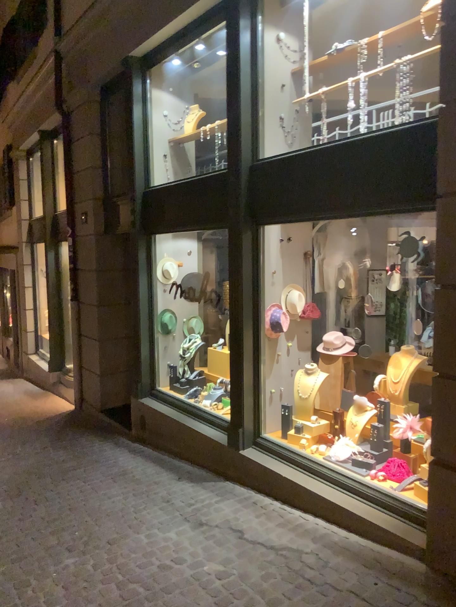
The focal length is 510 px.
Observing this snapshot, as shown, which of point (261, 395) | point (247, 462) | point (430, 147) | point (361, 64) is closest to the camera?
point (430, 147)

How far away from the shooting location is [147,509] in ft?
12.4

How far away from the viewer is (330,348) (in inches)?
177

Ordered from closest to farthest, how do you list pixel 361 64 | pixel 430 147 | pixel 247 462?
pixel 430 147 → pixel 361 64 → pixel 247 462

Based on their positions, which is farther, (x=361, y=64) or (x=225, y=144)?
(x=225, y=144)

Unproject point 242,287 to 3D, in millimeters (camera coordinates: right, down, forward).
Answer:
(128, -83, 4254)

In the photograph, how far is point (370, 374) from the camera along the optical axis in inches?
185

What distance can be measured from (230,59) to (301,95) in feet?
2.15

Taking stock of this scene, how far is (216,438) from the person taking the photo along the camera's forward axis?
15.1ft

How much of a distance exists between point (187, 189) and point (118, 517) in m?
2.93

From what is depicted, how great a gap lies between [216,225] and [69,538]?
2.84 metres

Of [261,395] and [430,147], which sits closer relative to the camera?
[430,147]

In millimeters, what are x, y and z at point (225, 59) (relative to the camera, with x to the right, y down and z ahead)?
(-11, -1910, 4070)

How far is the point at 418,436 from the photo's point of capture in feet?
12.7

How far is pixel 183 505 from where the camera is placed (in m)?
3.82

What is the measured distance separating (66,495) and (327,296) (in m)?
2.83

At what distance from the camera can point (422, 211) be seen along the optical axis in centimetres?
296

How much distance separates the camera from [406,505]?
319 centimetres

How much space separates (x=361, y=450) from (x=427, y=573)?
112cm

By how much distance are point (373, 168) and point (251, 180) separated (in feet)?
3.84

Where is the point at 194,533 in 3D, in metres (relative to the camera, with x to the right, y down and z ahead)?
(-0.21, 1.58, 3.37)

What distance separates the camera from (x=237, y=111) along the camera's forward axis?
407 centimetres

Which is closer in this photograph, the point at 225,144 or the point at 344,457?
the point at 344,457
